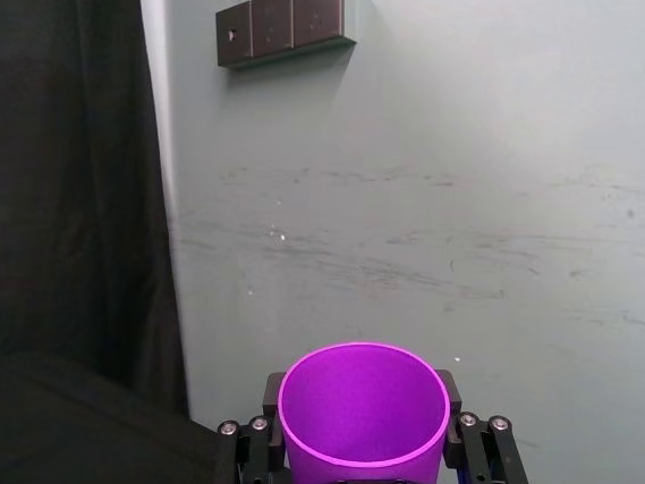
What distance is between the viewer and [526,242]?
1.741ft

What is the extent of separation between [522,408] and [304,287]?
0.374 meters

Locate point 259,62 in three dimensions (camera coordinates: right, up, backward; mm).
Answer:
(-107, 303, -756)

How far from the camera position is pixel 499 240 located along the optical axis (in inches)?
21.67

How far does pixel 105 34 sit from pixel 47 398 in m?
0.615

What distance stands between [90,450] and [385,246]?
441 mm

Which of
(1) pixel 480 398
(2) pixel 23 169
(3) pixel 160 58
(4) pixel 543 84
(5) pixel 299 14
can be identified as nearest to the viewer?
(4) pixel 543 84

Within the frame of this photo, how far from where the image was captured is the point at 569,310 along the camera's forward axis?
1.674ft

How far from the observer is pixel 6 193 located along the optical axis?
2.338 ft

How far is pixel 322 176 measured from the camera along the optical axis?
2.326 feet

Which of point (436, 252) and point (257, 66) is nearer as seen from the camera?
point (436, 252)

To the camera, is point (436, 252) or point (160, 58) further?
point (160, 58)

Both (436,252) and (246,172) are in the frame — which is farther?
(246,172)

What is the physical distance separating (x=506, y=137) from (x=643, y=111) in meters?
0.136

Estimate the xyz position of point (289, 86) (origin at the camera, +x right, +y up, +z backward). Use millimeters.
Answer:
(-53, 253, -727)

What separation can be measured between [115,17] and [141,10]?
0.059 m

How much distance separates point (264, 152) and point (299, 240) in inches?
6.62

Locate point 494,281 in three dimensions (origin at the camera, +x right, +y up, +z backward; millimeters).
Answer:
(218, -50, -560)

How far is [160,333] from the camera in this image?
94.5cm

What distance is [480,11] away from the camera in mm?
532

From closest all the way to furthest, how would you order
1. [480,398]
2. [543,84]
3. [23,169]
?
[543,84]
[480,398]
[23,169]

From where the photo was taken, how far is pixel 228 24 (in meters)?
0.735

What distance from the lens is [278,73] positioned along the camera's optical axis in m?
0.739
